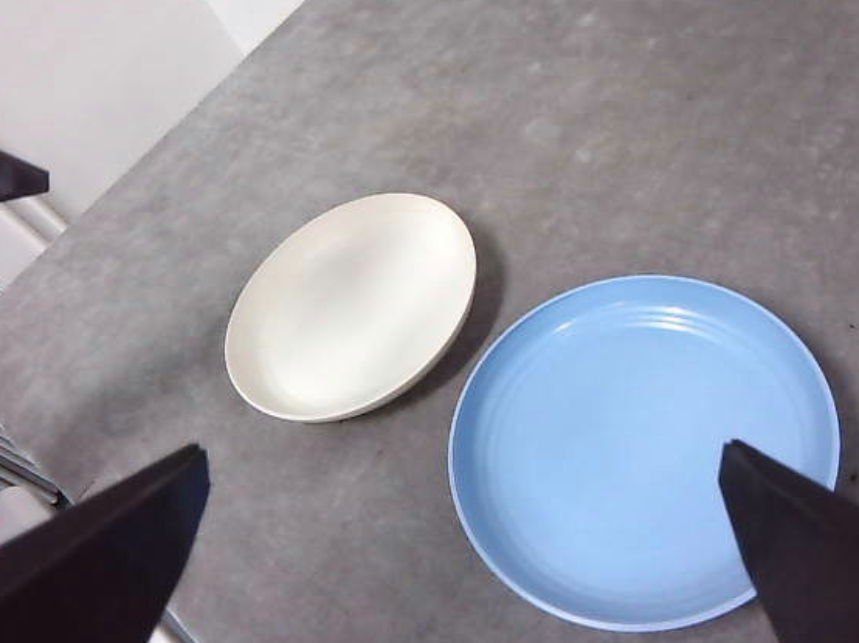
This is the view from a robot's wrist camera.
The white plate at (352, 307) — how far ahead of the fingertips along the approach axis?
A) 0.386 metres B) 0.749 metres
A
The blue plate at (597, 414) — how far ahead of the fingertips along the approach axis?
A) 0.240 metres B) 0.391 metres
A
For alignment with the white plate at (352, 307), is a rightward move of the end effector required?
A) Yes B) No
B
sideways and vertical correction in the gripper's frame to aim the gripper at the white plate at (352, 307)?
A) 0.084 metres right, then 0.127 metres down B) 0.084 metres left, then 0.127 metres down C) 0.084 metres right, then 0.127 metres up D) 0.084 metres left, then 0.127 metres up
B
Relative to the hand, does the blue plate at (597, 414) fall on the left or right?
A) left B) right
B
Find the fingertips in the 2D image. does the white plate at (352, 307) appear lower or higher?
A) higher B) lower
A
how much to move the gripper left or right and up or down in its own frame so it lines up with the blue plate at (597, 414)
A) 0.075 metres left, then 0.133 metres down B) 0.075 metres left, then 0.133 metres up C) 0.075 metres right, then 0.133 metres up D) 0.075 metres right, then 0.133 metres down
D
